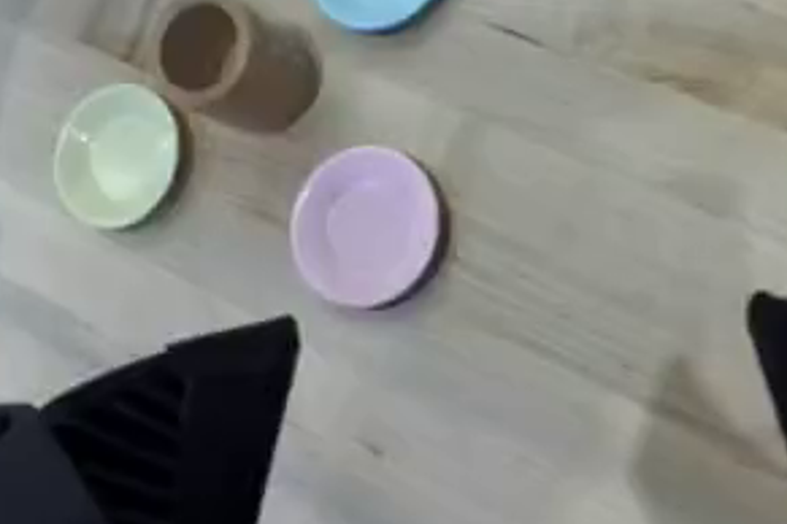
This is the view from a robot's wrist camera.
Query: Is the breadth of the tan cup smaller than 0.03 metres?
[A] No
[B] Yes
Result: [A] No
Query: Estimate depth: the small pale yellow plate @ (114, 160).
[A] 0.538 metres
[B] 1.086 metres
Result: [A] 0.538 metres
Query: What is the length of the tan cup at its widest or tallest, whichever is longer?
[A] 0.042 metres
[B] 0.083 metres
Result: [B] 0.083 metres
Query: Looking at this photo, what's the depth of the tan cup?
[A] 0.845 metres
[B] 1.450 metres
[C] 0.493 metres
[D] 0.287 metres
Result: [C] 0.493 metres
